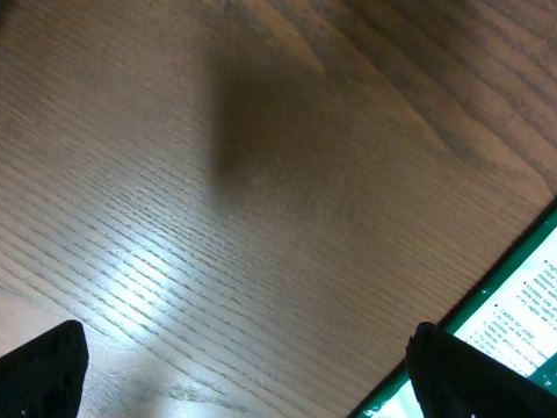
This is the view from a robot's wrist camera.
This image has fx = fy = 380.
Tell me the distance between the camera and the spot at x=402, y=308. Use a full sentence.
In this image, the depth of the spot at x=402, y=308 is roughly 8.3 inches.
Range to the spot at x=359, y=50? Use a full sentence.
By my estimate, the spot at x=359, y=50 is 7.4 inches from the camera.
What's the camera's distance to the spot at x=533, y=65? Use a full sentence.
The spot at x=533, y=65 has a depth from the camera of 7.8 inches.
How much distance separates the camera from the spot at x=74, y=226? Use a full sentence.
Measured from the camera, the spot at x=74, y=226 is 7.3 inches away.
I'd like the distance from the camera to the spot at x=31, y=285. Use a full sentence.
The spot at x=31, y=285 appears at a camera distance of 7.4 inches.
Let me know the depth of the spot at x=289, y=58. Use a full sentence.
Relative to the camera, the spot at x=289, y=58 sits at a depth of 7.2 inches.
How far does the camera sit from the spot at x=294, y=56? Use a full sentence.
The spot at x=294, y=56 appears at a camera distance of 7.2 inches.
